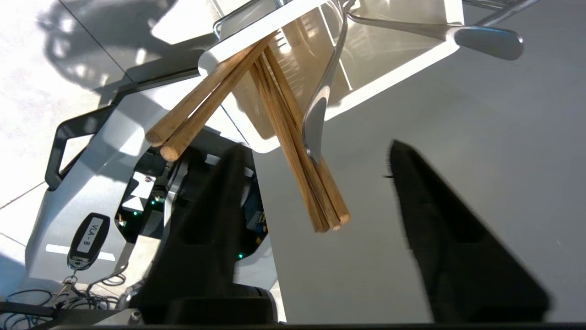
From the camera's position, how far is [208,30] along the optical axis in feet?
2.36

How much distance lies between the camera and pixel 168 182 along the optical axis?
2.245ft

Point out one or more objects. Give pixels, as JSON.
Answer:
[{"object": "chopsticks", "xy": [297, 161]}, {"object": "white cutlery caddy", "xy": [393, 64]}, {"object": "silver handle", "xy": [320, 105]}]
